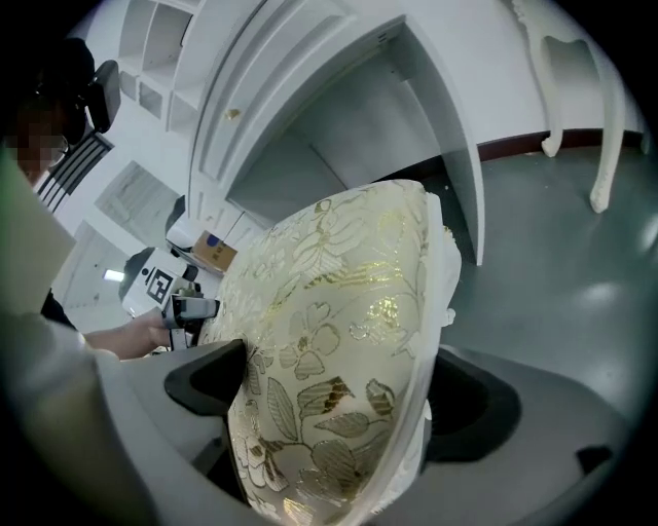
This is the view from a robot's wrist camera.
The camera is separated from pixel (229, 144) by 10.8 in.
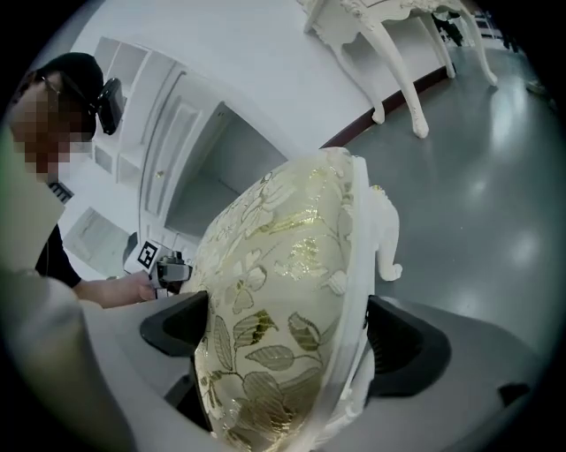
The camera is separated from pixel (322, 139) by 31.5 in.
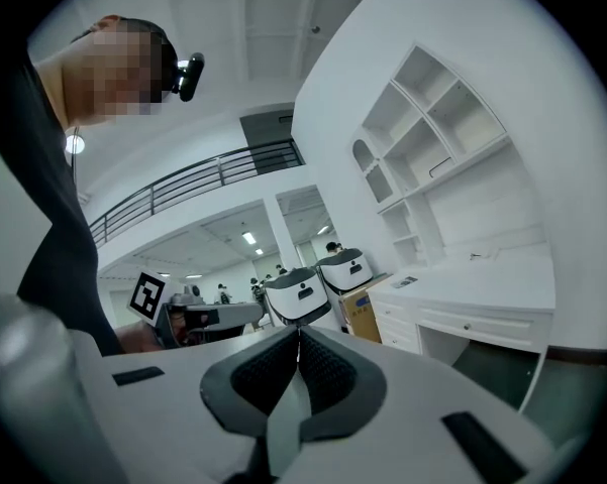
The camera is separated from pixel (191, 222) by 88.6 in.
